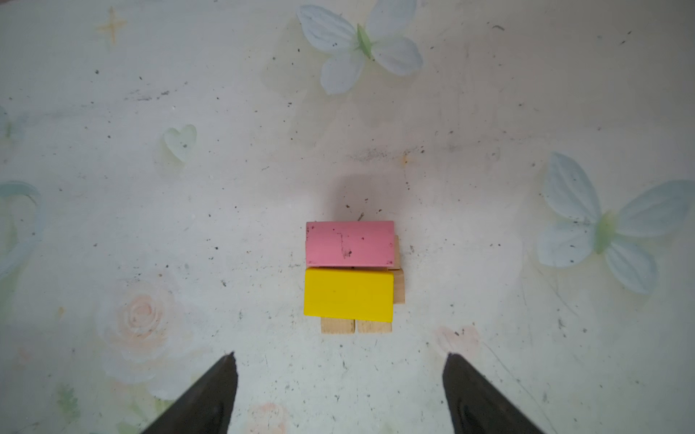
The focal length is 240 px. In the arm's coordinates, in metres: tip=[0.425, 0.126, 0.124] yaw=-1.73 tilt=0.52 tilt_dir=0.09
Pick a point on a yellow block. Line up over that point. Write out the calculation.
Yellow block: pixel (348, 294)
Spot straight below the gripper: (352, 313)
Offset right in the image ≈ -0.003 m
Offset up in the image ≈ 0.012 m
Image right, in the arm's axes = (cos(yaw), sin(yaw)) = (cos(-1.73), sin(-1.73)) = (-0.159, -0.987)
Image up, in the arm's axes = (-sin(yaw), cos(yaw)) = (0.987, -0.159)
Move = offset right × image right + offset up × image up = -0.003 × (-0.159, -0.987) + 0.012 × (0.987, -0.159) = (0.012, 0.001) m
Target = tip + move = (0.425, 0.126) + (0.012, 0.001) = (0.437, 0.127) m
Length of the move = √(0.012² + 0.001²) = 0.012 m
Lined up before moving (within 0.02 m)? 0.012 < 0.02, so yes
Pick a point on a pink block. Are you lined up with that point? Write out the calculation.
Pink block: pixel (341, 243)
Spot straight below the gripper: (352, 313)
Offset right in the image ≈ -0.007 m
Offset up in the image ≈ 0.043 m
Image right, in the arm's axes = (cos(yaw), sin(yaw)) = (cos(-1.73), sin(-1.73)) = (-0.159, -0.987)
Image up, in the arm's axes = (-sin(yaw), cos(yaw)) = (0.987, -0.159)
Move = offset right × image right + offset up × image up = -0.007 × (-0.159, -0.987) + 0.043 × (0.987, -0.159) = (0.044, 0.000) m
Target = tip + move = (0.425, 0.126) + (0.044, 0.000) = (0.469, 0.126) m
Length of the move = √(0.044² + 0.000²) = 0.044 m
Lined up (within 0.02 m)? 0.044 ≥ 0.02, so no
